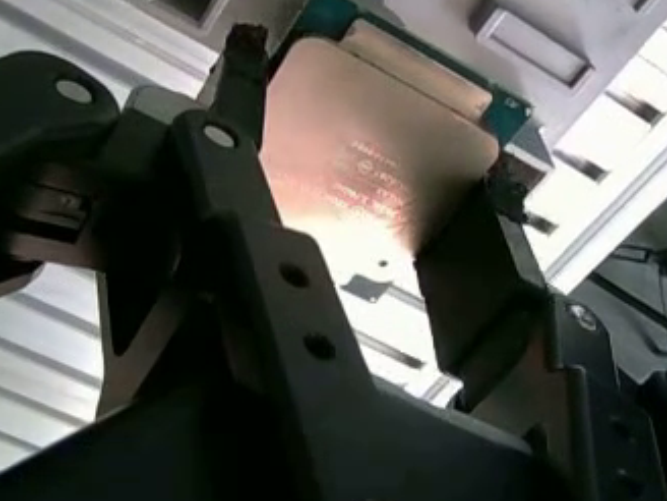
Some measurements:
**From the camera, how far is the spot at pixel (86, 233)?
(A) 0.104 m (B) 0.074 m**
A

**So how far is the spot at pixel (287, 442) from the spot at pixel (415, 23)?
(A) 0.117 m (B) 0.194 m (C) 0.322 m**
C

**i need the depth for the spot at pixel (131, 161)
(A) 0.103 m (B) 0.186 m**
A

